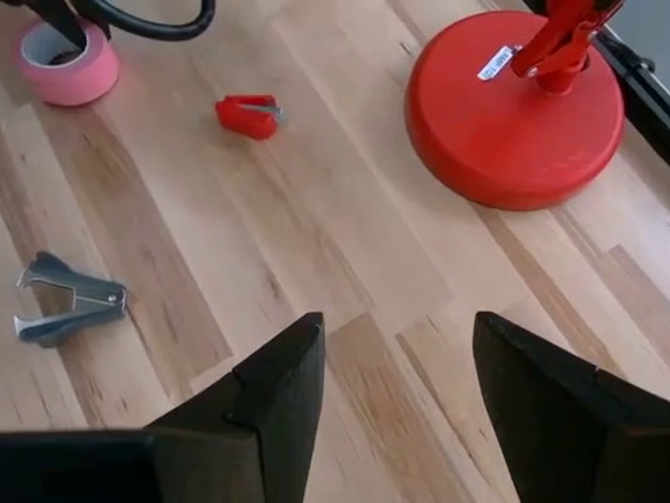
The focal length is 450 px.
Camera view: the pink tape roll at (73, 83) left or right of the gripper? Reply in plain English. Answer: I'd say left.
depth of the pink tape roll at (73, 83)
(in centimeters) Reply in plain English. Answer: The depth is 29.8cm.
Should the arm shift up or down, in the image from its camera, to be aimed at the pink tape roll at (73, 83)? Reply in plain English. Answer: That's a move up.
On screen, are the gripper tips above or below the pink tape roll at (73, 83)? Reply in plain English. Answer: In the frame, the gripper tips are below the pink tape roll at (73, 83).
